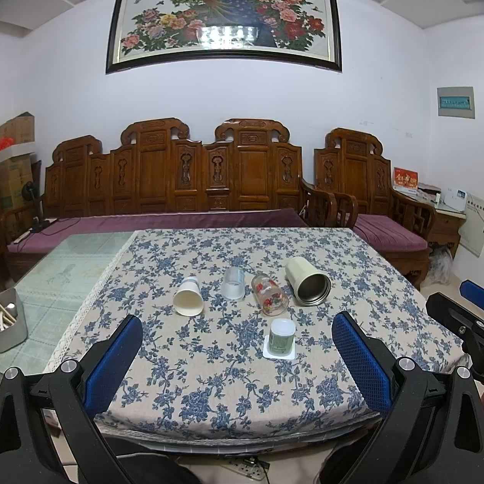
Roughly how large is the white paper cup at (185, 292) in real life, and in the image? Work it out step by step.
Physical size ≈ 8.6 cm
Edges: (182, 280), (191, 316)
Size in pixels = √((191 - 182)² + (316 - 280)²) = 37 px
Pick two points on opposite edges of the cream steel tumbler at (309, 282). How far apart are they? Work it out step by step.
Physical size ≈ 13.5 cm
Edges: (298, 256), (318, 304)
Size in pixels = √((318 - 298)² + (304 - 256)²) = 52 px
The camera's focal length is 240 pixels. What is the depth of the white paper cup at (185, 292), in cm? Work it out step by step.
Depth = focal length · physical size / size in pixels = 240 · 8.6 / 37 = 55.8 cm
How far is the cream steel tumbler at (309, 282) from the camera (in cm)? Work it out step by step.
Depth = focal length · physical size / size in pixels = 240 · 13.5 / 52 = 62.3 cm
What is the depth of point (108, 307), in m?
0.522
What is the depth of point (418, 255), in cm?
117.6
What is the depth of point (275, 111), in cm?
148.0
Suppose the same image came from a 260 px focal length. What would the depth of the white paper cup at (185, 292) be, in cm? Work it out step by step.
Depth = focal length · physical size / size in pixels = 260 · 8.6 / 37 = 60.4 cm
